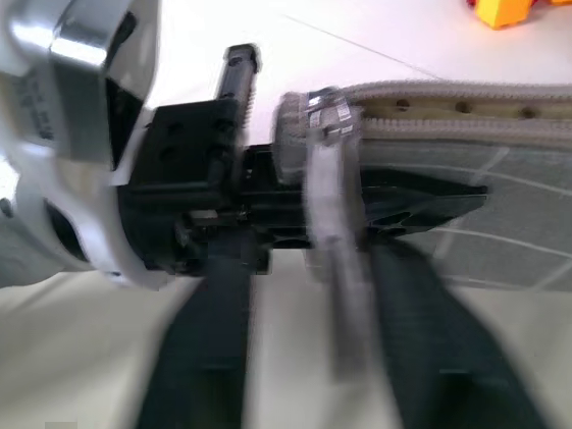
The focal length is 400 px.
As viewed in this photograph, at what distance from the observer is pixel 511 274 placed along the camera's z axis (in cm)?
14.0

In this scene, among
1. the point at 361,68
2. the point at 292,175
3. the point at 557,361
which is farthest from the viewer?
the point at 361,68

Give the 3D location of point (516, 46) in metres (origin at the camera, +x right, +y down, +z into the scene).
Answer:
(0.185, -0.135, 0.326)

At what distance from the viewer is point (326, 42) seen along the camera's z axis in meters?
0.390

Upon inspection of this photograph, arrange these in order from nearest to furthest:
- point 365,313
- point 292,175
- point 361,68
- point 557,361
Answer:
point 365,313 < point 292,175 < point 557,361 < point 361,68

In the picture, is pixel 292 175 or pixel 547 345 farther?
pixel 547 345

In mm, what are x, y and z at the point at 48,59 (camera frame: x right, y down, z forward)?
(-44, -29, 71)

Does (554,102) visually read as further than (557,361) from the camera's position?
No

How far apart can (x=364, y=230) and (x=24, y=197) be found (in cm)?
10.5

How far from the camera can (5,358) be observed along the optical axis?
0.684 ft

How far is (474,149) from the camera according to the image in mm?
107

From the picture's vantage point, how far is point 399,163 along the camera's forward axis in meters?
0.105

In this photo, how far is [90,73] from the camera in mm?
73

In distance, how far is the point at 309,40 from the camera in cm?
39.9

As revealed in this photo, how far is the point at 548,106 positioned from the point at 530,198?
0.088 ft

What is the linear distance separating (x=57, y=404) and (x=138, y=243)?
0.399 feet

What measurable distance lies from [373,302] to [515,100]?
6.7cm

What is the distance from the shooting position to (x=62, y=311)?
0.727 feet

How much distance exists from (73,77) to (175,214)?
0.052 m

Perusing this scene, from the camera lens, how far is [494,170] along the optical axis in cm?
11.1

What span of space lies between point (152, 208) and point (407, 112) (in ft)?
0.249

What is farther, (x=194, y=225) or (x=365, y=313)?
(x=194, y=225)

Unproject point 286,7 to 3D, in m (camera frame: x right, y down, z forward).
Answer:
(0.000, -0.242, 0.465)
